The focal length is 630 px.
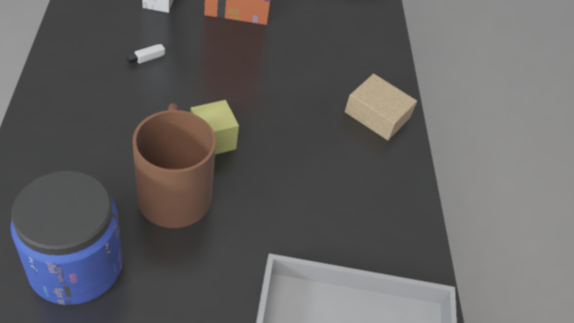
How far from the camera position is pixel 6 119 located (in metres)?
0.738

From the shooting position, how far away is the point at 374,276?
0.635 metres

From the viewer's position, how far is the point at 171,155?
2.305 ft

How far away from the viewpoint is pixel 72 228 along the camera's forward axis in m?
0.543

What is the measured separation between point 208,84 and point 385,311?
14.56 inches

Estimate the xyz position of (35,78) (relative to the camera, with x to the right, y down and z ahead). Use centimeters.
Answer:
(-31.0, -10.3, 78.3)

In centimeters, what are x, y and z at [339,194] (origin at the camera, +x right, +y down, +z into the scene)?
(6.2, 3.9, 73.5)

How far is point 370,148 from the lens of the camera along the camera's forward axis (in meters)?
0.787

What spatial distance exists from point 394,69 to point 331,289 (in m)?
0.369

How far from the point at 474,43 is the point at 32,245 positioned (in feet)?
5.912

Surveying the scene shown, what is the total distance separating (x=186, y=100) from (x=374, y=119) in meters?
0.240

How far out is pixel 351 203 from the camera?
2.392ft

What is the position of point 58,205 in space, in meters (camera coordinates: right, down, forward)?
(-0.199, 0.038, 0.556)

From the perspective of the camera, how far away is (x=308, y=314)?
633 millimetres

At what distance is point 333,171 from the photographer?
75.5cm

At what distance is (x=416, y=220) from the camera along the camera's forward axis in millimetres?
727

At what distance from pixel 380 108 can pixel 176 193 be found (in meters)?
0.294
